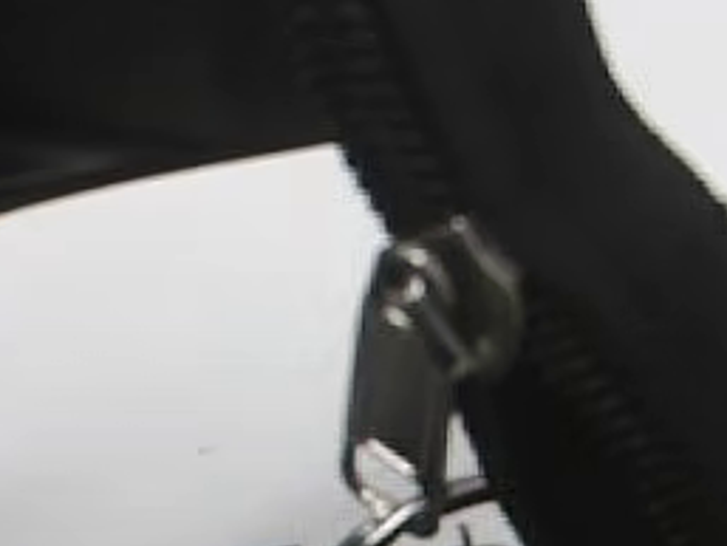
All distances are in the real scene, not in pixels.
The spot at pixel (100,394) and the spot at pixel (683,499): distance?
32.0 cm
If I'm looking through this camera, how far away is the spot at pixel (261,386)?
38.9 cm
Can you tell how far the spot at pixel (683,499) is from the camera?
9.6 cm
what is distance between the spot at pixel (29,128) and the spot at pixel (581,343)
5.0 cm
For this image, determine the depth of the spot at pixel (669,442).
9.5 cm
